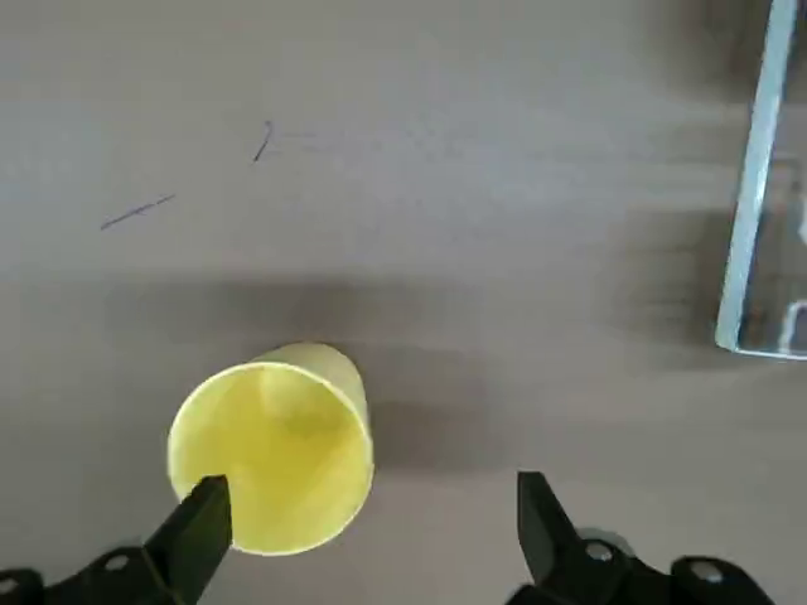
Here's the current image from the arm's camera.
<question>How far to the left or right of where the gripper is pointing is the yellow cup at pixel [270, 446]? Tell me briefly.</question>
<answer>Something like 58 mm to the left.</answer>
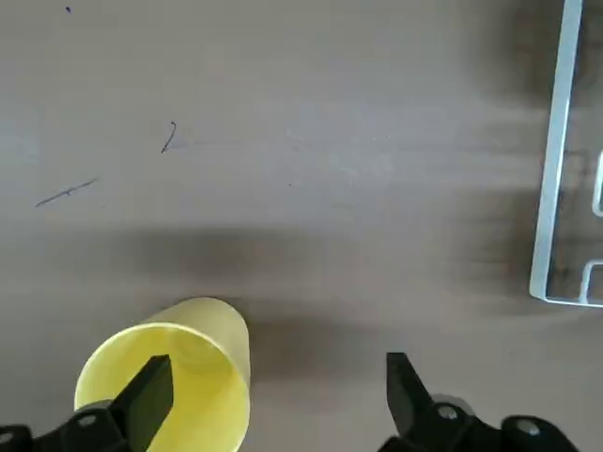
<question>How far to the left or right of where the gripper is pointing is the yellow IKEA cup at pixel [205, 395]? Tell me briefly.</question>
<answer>Something like 49 mm to the left.</answer>
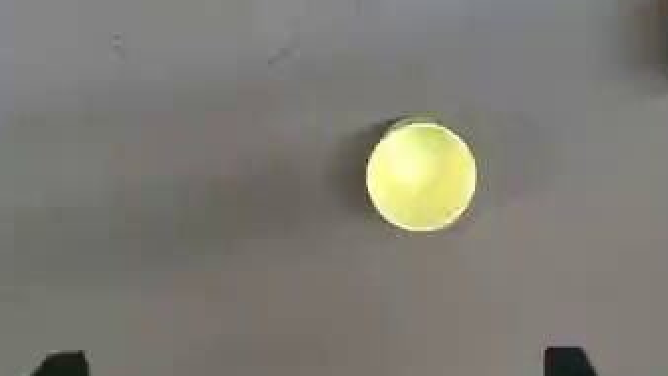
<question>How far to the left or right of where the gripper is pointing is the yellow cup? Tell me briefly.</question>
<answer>Something like 45 mm to the right.</answer>
